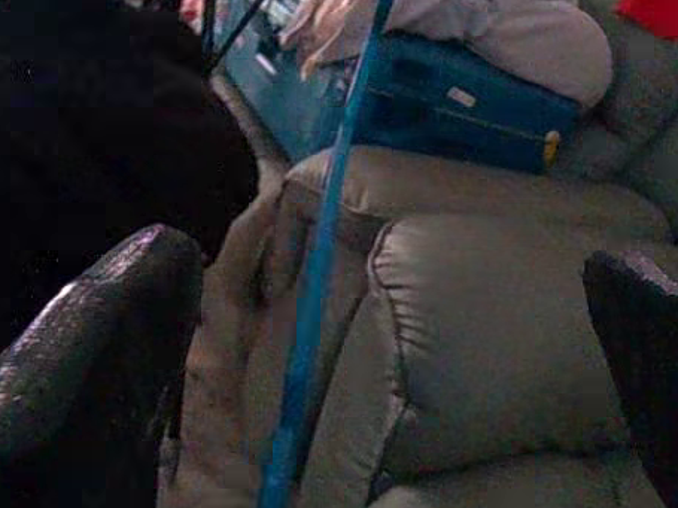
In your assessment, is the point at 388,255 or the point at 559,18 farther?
the point at 559,18

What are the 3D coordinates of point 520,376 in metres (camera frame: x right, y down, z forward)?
(0.154, 0.102, 0.511)

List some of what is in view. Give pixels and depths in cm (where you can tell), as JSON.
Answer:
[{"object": "blue case", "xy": [464, 109], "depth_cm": 81.1}, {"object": "blue hanger", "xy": [316, 273]}]

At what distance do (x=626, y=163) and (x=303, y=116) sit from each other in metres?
0.539

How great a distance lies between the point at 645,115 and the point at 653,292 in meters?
0.978

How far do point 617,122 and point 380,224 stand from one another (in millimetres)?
547

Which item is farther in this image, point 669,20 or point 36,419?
point 669,20

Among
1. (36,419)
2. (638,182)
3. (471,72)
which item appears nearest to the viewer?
(36,419)

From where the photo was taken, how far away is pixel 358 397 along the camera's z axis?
58.2cm

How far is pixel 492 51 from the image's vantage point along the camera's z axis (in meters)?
0.795

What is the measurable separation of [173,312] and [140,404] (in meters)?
0.016

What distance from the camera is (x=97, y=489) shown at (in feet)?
0.222

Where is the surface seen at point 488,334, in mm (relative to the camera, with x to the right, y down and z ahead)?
(128, 68, 516)

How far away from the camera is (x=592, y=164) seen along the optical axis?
982 mm

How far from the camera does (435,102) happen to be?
787mm

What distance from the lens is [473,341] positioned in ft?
1.681

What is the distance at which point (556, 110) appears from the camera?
88.6cm

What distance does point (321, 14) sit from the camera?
821 millimetres
